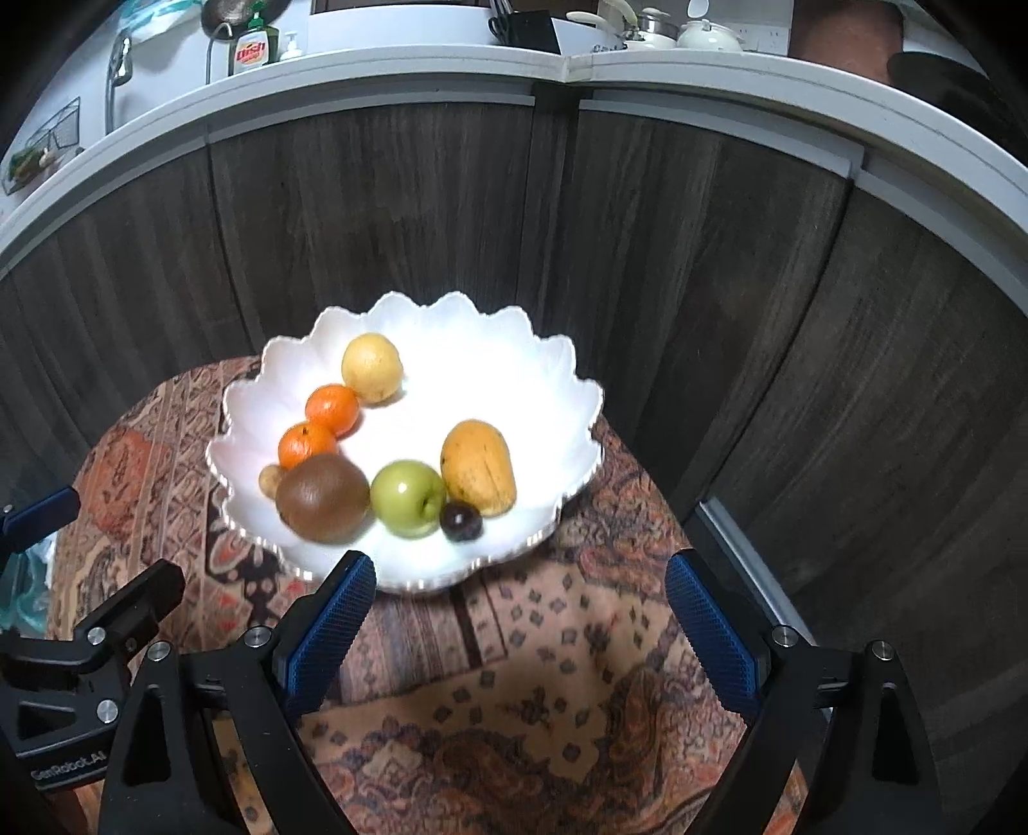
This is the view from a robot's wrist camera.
The green apple at pixel [408, 491] width in millimeters?
roughly 46 mm
Who's farther from the camera here, the brown fruit at pixel [322, 500] or the white scalloped bowl at pixel [469, 363]?
the white scalloped bowl
For the dark glossy fruit at pixel [458, 520], is its width over 10 mm?
yes
How far away from the viewer does the pale yellow fruit at pixel [372, 369] sit in millimeters?
roughly 306 mm
If I'm looking through this camera, how far away is the green apple at pixel [408, 491] in millimeters?
roughly 232 mm
